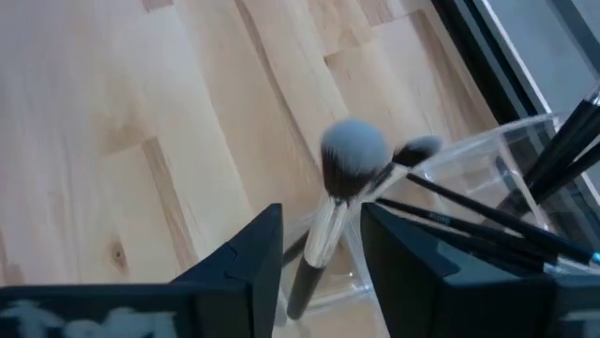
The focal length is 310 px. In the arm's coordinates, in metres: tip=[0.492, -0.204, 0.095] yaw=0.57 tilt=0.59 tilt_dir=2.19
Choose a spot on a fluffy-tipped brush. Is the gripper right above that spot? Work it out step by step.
Fluffy-tipped brush: at (340, 179)
Going straight down, the gripper lands at: (327, 218)
Gap right in the picture: about 0.003 m
Gap up in the picture: about 0.011 m
Picture right, in the arm's axes = (cos(yaw), sin(yaw)) = (cos(0.57), sin(0.57)) = (0.842, 0.540)
Picture up, in the arm's axes = (-sin(yaw), cos(yaw)) = (-0.540, 0.842)
Move = gap right * picture right + gap up * picture up = 0.003 * (0.842, 0.540) + 0.011 * (-0.540, 0.842) = (-0.003, 0.011) m
Target = tip + move = (0.492, -0.204) + (-0.003, 0.011) = (0.489, -0.193) m
Distance to move = sqrt((-0.003)^2 + 0.011^2) = 0.011 m
Lined up (within 0.02 m)? 0.011 < 0.02, so yes
